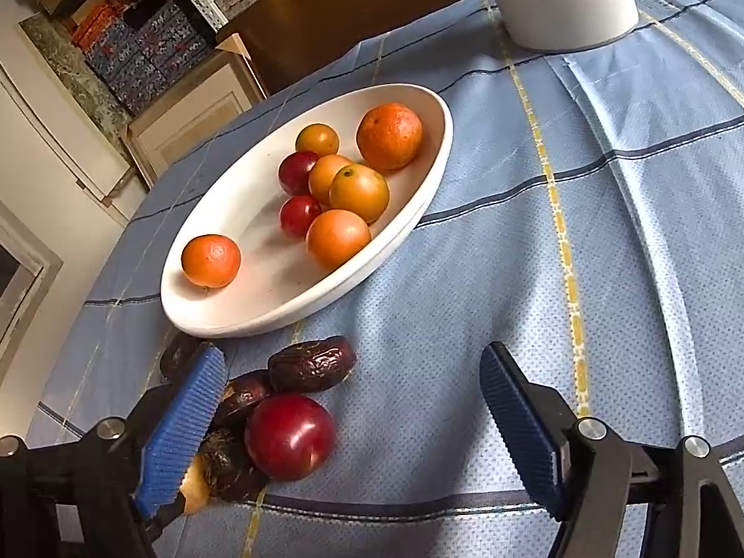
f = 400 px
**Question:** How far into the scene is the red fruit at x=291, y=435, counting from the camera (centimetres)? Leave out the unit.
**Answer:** 15.3

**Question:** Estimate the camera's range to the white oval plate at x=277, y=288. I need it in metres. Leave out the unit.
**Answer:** 0.263

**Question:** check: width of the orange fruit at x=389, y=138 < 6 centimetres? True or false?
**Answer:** True

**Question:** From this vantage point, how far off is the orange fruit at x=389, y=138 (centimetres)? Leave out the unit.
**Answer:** 25.7

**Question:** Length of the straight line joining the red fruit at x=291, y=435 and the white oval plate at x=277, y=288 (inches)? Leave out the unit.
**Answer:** 4.9

